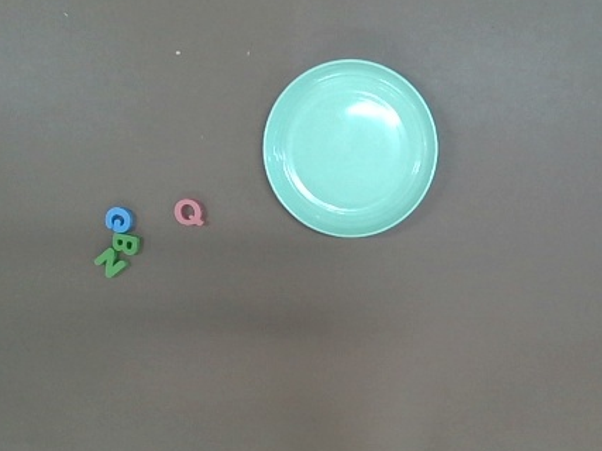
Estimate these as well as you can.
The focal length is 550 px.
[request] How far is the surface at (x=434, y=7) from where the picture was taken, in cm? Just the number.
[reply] 61.3
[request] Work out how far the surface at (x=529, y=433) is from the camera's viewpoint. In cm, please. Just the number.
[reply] 66.8
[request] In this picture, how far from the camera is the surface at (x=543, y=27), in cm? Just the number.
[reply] 59.8
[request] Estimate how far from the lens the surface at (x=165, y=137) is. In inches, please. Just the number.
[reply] 26.7
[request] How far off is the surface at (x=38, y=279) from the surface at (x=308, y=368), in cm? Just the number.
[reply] 36.3
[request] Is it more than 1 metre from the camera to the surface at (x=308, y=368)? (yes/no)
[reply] No.
